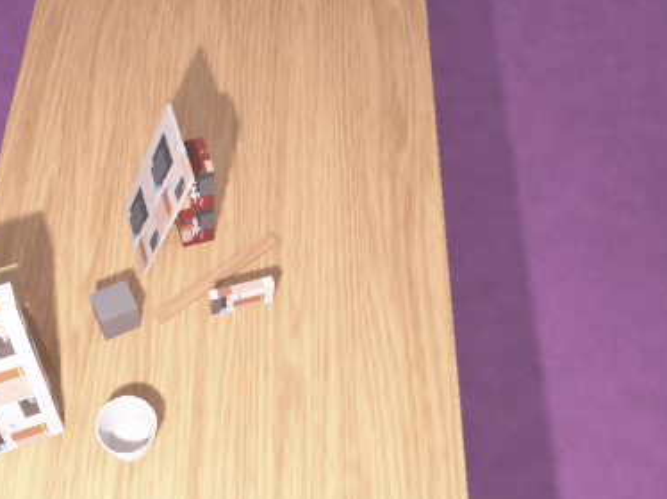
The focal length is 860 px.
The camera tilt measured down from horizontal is 60 degrees.
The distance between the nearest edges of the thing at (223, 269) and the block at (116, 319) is 2.0 centimetres.
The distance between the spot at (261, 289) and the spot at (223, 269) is 7.8 centimetres.
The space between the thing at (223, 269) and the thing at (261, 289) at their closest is 1.9 centimetres.
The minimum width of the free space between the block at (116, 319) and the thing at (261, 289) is 9.0 centimetres.
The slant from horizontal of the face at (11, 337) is 77 degrees.
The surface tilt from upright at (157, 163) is 20 degrees.
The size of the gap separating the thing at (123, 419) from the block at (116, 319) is 10.1 centimetres.
